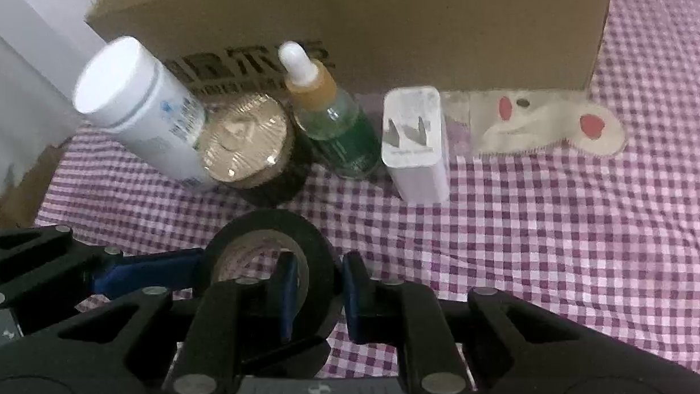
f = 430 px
Operator: Quick one: depth of the pink checked cloth (cm)? No need to be exact. Spell it out.
Robot: Seventeen centimetres
Operator: how wide would u say the small green dropper bottle is
[cm] No need to be exact. Spell it out.
Robot: Three centimetres
